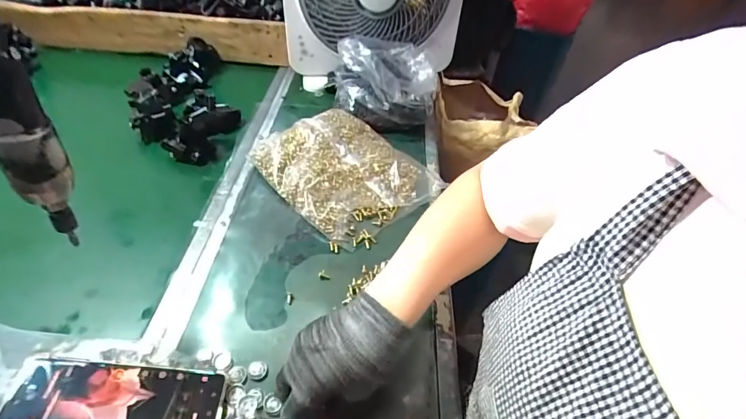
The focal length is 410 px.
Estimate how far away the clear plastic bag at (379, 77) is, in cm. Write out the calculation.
Opposite edges: (334, 82), (437, 82)
Physical size ≈ 17.4 cm
Size in the image = 437 - 334 = 103 px
Depth = focal length · physical size / size in the image = 410 · 17.4 / 103 = 69.3 cm
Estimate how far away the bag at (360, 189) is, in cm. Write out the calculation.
Opposite edges: (251, 154), (445, 185)
Physical size ≈ 29.0 cm
Size in the image = √((445 - 251)² + (185 - 154)²) = 196 px
Depth = focal length · physical size / size in the image = 410 · 29.0 / 196 = 60.7 cm
